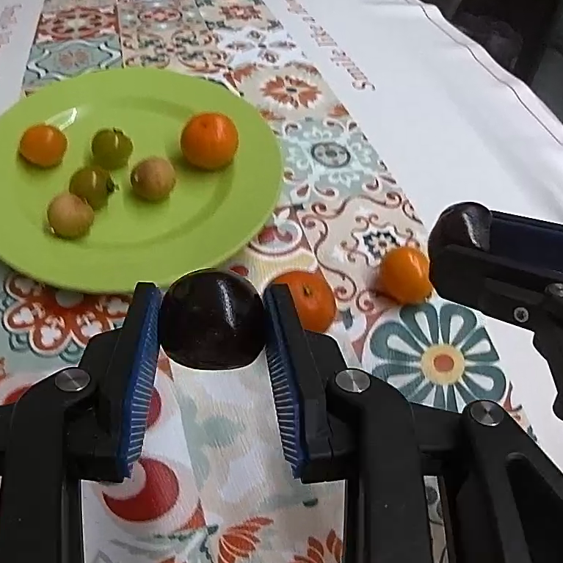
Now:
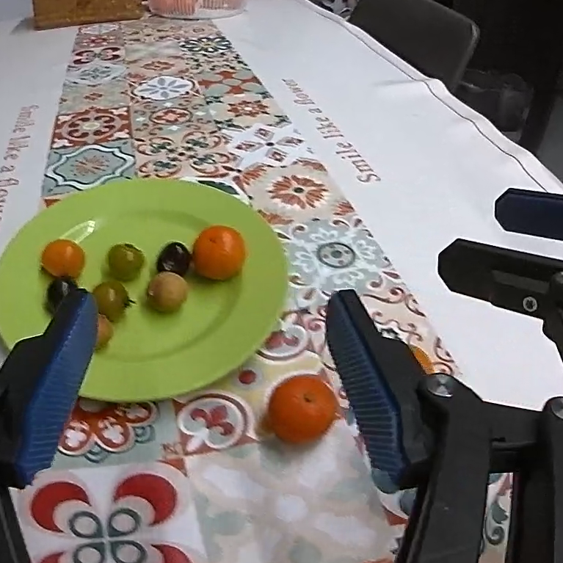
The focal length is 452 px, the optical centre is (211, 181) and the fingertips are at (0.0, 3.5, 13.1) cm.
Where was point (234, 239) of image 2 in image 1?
[227, 126]
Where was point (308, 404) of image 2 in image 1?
[307, 298]
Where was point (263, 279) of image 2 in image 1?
[256, 171]
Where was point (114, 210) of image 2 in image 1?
[98, 98]
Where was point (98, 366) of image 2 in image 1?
[77, 256]
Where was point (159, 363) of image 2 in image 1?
[143, 253]
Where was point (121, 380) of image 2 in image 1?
[101, 271]
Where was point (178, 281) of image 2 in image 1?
[166, 167]
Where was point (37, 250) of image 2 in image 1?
[16, 137]
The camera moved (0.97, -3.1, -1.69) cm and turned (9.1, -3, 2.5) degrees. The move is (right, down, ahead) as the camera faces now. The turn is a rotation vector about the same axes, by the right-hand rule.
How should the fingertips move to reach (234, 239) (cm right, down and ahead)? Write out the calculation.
In image 1: (227, 126)
Lens distortion: small
Without the rotation = (227, 126) rotated by (-9.1, 3, -2.5) degrees = (250, 197)
Disparity in y = 197 - 239 = -42 px
Pixels from centre = 197 - 181 = 16 px
Depth = (focal length * move down - pixels from centre * move ahead) / disparity = (452 * (-3.1) - 16 * (-1.69)) / (-42) = (-1401.2 - (-27.04)) / (-42) = -1374.16 / (-42) = 32.7 cm
Right of the camera = (x - centre x) * depth / focal length = (234 - 211) * 32.7 / 452 = 1.7 cm
Down from the camera = (y - centre y) * depth / focal length = (239 - 181) * 32.7 / 452 = 4.2 cm
Offset = (right, down, depth) - fingertips = (1.7, 4.2, 32.7) - (0.0, 3.5, 13.1) = (1.7, 0.7, 19.6) cm
Is that point where the fingertips would close? no
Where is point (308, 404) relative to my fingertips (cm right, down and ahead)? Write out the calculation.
In image 1: (307, 298)
Lens distortion: too large to triangulate
Depth ≈ 21.9 cm
Right of the camera ≈ 5.2 cm
Down from the camera ≈ 12.0 cm
Offset = (right, down, depth) - fingertips = (5.2, 12.0, 21.9) - (0.0, 3.5, 13.1) = (5.2, 8.5, 8.8) cm
Is that point where the fingertips would close? no
